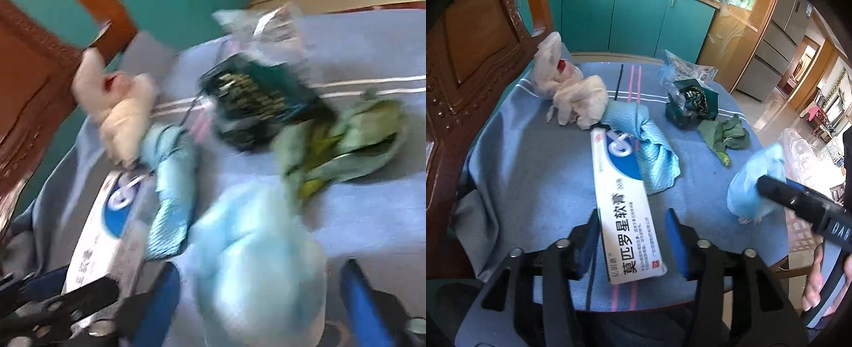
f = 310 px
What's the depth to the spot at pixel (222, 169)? 0.235m
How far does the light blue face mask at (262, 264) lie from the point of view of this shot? 0.104m
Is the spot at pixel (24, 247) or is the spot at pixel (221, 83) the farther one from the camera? the spot at pixel (24, 247)
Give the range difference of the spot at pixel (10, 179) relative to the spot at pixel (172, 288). 0.167m
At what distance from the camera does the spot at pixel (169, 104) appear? 0.342m
